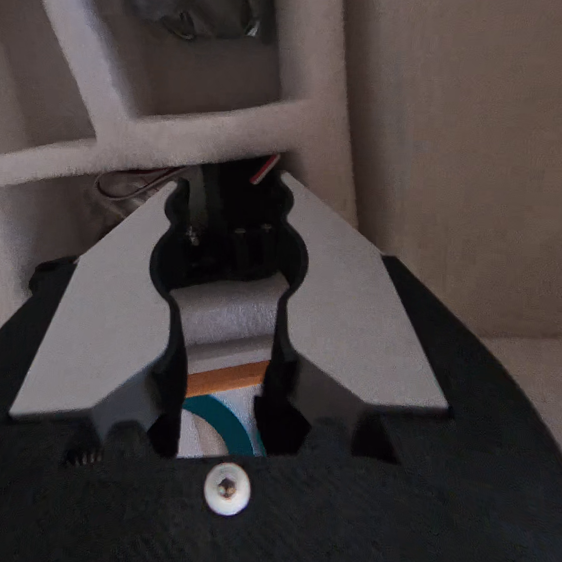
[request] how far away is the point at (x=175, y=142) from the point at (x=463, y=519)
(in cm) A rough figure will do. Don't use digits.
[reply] eleven centimetres
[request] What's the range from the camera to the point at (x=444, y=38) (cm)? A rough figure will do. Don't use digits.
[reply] eleven centimetres
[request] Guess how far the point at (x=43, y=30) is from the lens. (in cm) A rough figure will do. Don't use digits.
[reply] fifteen centimetres
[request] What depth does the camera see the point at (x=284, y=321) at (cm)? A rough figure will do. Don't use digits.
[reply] eight centimetres
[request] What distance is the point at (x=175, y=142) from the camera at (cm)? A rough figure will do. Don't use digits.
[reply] twelve centimetres
